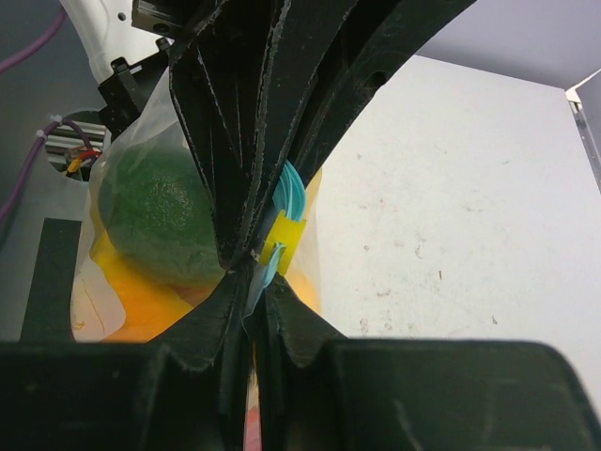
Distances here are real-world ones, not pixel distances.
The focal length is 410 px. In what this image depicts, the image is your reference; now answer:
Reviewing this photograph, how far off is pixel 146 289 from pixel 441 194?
1.706 ft

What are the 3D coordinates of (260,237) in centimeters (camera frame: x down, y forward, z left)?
(0.4, 14.4, 1.4)

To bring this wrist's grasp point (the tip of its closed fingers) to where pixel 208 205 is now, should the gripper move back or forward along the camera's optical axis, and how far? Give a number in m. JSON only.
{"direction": "forward", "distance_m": 0.021}

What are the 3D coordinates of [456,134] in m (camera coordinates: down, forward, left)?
(-0.145, 0.674, -0.247)

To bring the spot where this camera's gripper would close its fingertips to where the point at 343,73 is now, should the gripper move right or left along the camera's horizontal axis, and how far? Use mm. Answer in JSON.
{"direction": "right", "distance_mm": 30}

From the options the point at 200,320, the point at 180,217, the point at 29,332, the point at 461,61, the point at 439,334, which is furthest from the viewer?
the point at 461,61

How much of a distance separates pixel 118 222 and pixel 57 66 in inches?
16.55

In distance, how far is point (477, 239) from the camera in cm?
60.4

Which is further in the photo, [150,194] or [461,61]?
[461,61]

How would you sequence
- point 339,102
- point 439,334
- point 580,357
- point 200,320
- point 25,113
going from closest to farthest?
point 200,320 < point 339,102 < point 25,113 < point 439,334 < point 580,357

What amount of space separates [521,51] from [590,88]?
18.2 cm

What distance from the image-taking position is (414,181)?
60.4 cm

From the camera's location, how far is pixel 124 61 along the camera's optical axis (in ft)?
1.09

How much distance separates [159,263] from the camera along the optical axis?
172 millimetres

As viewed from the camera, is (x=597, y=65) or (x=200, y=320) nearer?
(x=200, y=320)

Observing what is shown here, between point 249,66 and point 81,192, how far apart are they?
36.8cm

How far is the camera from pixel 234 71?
0.14 m

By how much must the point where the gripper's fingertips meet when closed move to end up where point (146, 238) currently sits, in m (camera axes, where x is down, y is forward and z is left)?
(-0.013, 0.021, 0.049)

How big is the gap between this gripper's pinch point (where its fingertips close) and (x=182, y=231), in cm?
4.1

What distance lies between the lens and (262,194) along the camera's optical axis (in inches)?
5.27

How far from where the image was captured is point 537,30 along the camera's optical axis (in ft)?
2.33

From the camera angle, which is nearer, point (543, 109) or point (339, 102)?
point (339, 102)

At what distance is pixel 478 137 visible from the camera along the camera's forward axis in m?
0.69

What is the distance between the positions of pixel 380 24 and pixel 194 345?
9.7 centimetres

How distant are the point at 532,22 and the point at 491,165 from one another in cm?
24.9

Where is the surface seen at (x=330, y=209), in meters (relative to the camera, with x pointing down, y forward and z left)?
(-0.020, 0.535, -0.037)

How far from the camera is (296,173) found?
0.13 m
